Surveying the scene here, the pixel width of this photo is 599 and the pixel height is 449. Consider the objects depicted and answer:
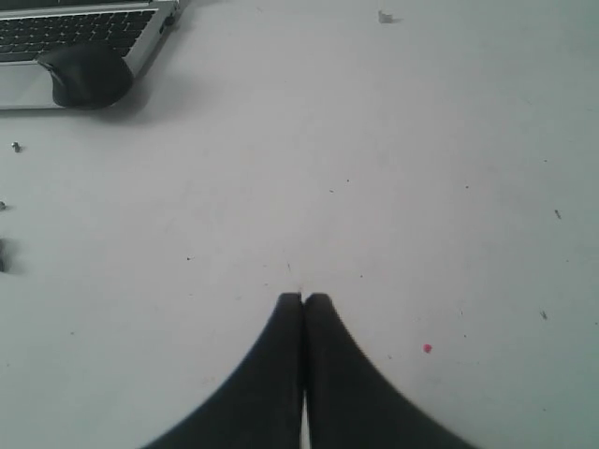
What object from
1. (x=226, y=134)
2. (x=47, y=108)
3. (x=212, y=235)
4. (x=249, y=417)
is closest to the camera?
(x=249, y=417)

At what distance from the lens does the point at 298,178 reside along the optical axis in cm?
33.0

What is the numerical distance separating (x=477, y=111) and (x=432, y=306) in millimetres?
185

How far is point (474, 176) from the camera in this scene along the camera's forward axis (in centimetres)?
31.4

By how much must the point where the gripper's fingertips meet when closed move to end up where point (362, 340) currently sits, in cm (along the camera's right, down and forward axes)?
(3.1, 3.9, 11.7)

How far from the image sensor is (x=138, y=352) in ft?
0.802

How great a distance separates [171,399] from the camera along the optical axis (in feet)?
0.735

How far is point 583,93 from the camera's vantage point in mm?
366

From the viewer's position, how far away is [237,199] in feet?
1.048

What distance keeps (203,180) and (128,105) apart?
0.450ft

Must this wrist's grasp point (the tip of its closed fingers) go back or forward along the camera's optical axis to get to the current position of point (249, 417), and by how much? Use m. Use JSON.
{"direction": "back", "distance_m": 0.053}

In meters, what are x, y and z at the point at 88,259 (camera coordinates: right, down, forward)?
(-0.132, 0.035, 0.293)

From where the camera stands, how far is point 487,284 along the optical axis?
25.4 cm

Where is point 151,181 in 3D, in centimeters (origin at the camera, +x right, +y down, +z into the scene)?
(-10.9, -1.7, 34.2)

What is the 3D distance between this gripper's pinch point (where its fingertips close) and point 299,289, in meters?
0.144

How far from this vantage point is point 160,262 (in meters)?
0.286

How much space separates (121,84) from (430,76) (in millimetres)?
273

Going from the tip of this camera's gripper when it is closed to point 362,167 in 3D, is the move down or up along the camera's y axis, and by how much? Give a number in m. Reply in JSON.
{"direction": "up", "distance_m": 0.058}

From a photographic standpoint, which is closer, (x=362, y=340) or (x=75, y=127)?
(x=362, y=340)

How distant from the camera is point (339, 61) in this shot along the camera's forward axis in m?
0.435

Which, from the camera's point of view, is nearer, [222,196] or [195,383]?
[195,383]

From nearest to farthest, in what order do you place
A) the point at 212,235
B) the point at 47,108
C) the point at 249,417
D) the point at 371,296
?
the point at 249,417, the point at 371,296, the point at 212,235, the point at 47,108

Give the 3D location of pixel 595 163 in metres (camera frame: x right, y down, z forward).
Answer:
(0.199, -0.027, 0.312)

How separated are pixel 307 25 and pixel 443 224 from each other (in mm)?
298

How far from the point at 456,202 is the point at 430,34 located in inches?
8.91

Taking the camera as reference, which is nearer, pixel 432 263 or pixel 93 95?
pixel 432 263

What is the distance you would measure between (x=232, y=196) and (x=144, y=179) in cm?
7.4
